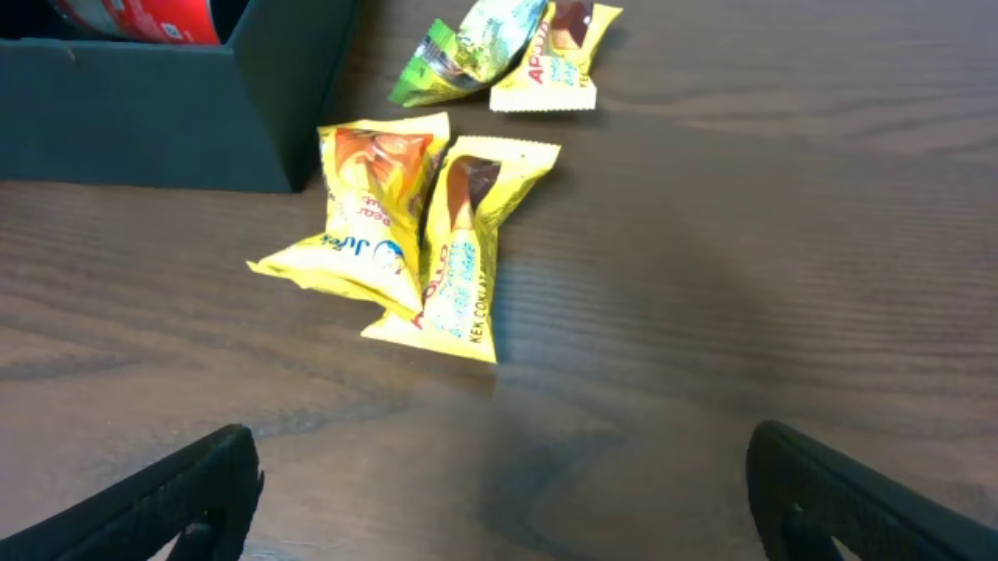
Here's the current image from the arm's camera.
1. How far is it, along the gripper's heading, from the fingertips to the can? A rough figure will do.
16 centimetres
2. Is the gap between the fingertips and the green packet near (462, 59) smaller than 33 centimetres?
yep
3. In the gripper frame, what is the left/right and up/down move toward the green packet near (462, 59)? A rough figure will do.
left: 2 centimetres; up: 7 centimetres
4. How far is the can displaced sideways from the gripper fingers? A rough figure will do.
left: 13 centimetres
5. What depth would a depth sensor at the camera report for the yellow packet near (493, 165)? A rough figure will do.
22 centimetres
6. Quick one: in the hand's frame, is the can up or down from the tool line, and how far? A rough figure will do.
up: 8 centimetres
